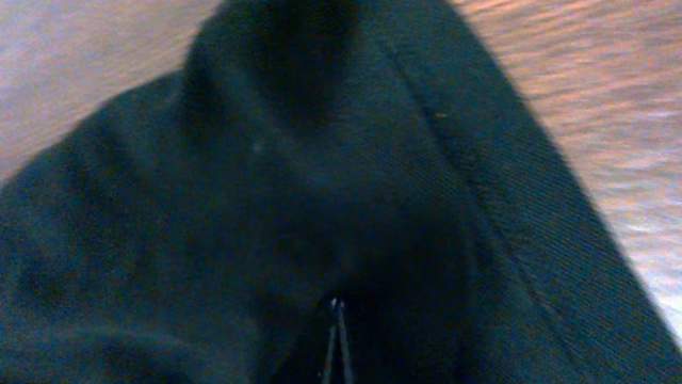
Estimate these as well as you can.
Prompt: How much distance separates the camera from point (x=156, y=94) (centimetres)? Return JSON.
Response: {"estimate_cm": 11.8}

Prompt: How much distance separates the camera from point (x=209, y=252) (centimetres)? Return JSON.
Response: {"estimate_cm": 11.5}

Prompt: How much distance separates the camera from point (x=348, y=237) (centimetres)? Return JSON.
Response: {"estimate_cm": 9.5}

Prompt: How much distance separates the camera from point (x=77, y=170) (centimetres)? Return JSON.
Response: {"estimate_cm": 13.4}

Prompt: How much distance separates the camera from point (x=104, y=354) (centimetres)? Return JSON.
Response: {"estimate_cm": 13.2}

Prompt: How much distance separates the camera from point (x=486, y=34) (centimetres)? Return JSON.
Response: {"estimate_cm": 8.3}

